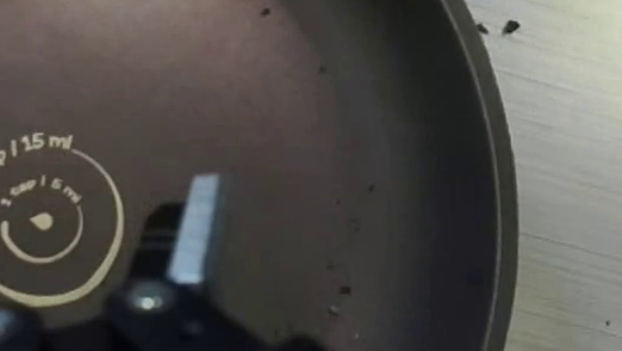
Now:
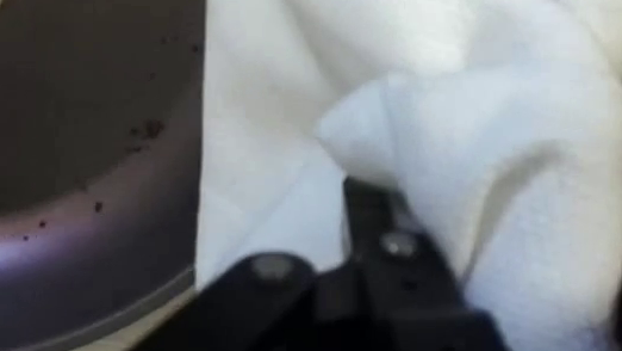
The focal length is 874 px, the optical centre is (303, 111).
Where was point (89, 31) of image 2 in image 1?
hidden
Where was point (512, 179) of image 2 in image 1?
out of view
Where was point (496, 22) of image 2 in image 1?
out of view
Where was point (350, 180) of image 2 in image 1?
out of view
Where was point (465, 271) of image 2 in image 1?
out of view
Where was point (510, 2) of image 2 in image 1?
out of view
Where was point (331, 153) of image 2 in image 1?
out of view
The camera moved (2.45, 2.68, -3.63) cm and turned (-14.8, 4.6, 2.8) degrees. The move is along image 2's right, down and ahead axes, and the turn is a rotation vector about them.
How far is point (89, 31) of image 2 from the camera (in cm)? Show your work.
Same point in image 1: hidden, so can't triangulate
Depth ≈ 36.2 cm
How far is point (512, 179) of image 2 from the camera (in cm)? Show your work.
Same point in image 1: out of view, so can't triangulate
Depth ≈ 12.9 cm
